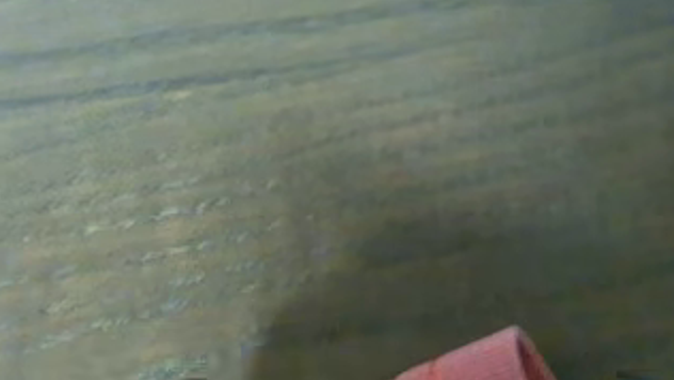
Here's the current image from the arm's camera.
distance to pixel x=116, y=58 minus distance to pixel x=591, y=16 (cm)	2.3
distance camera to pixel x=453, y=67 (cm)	11.9
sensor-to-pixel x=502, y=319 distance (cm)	10.4
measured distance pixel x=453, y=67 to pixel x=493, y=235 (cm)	3.1
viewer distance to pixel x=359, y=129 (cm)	12.0
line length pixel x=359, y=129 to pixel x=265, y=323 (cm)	3.6
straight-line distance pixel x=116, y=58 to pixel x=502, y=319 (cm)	8.8
